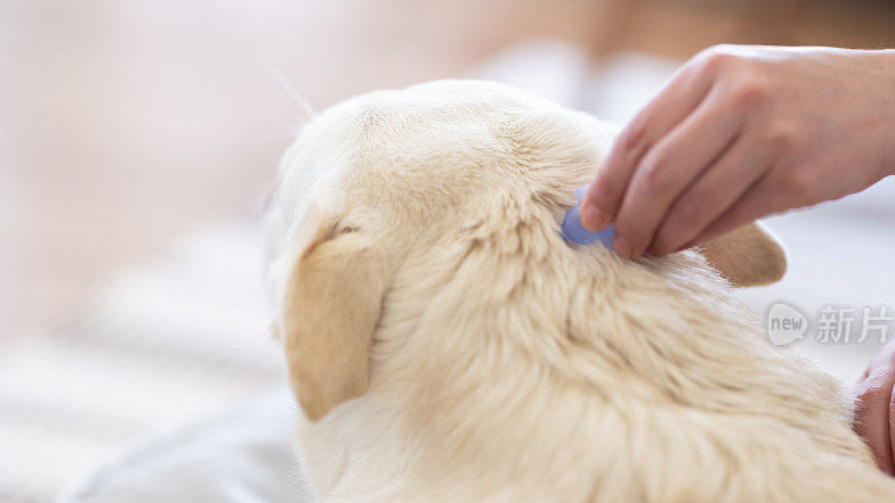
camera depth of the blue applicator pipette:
86.9 cm
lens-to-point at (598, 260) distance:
86.6 cm
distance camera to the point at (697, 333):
86.0 cm
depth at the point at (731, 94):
80.6 cm
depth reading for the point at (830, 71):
83.3 cm
